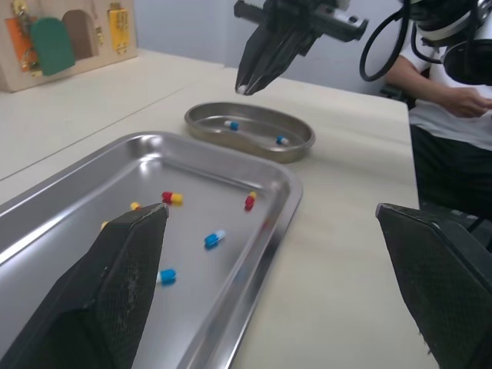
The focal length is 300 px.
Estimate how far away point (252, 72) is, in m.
0.266
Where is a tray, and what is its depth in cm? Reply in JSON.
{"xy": [262, 124], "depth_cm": 45.1}
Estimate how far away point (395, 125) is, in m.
0.510
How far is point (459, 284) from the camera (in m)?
0.064
